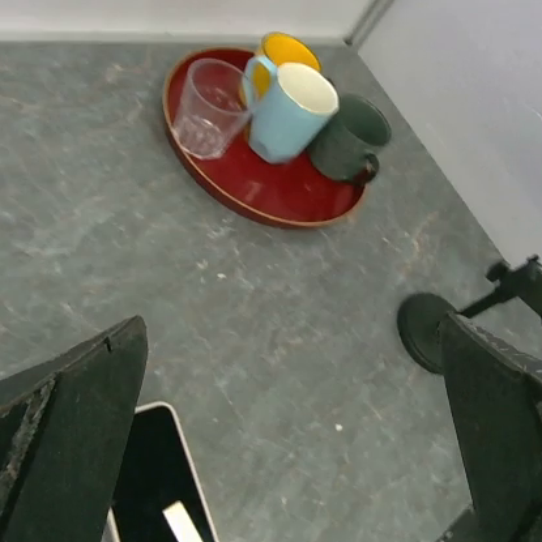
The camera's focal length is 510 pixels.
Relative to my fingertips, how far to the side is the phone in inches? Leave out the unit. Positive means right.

-4.2

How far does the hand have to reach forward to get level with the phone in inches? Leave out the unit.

0.5

